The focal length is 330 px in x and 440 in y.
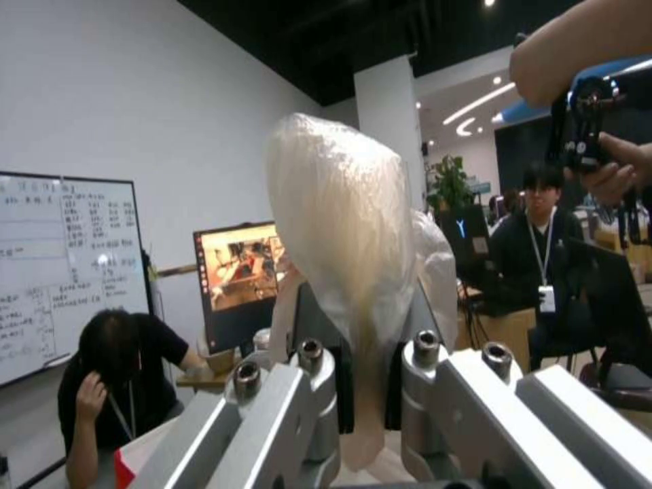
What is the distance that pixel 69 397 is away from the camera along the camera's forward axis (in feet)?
4.072

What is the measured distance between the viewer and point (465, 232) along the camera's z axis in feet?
5.029

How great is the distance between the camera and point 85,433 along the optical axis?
1097 mm

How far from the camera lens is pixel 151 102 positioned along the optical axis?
2.845 m

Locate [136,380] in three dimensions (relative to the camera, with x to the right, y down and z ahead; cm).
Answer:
(-86.0, 45.4, 149.2)

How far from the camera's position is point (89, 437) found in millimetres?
1111

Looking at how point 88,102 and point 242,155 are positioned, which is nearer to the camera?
point 88,102

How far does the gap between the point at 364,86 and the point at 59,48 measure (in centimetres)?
434.2

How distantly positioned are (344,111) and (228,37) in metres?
2.540

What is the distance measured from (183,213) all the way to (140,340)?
65.56 inches

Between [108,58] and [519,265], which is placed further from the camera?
[108,58]

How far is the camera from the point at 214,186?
3.429m

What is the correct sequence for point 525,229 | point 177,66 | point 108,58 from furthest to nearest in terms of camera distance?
point 177,66
point 108,58
point 525,229

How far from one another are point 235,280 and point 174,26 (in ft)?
9.076

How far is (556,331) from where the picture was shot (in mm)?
2006

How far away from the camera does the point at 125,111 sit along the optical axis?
8.575ft

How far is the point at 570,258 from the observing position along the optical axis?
200.9cm

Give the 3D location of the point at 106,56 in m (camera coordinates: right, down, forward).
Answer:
(-1.690, -1.109, 2.524)

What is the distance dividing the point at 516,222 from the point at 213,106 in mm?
3007

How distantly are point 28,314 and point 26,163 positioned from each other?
70.4 centimetres

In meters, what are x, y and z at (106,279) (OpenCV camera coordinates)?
(-1.508, 0.164, 2.266)

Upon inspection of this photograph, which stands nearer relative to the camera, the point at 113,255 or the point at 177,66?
the point at 113,255

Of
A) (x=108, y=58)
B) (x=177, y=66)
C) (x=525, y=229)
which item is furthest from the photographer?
(x=177, y=66)
